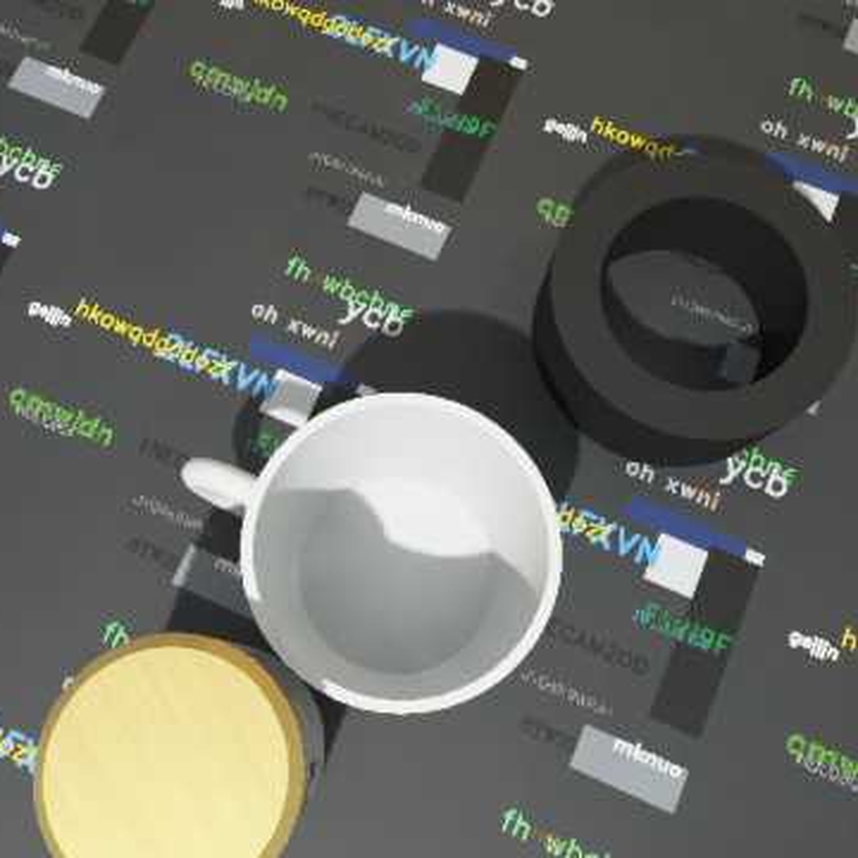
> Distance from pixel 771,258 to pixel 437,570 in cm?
18 centimeters.
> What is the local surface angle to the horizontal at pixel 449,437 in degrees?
87°.
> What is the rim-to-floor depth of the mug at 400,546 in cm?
8 centimeters.
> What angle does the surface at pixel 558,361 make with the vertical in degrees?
1°.
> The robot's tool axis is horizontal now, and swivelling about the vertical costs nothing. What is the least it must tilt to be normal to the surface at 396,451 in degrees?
8°.
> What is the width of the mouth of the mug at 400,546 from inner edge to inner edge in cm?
9 centimeters.
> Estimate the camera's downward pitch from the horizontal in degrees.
76°.
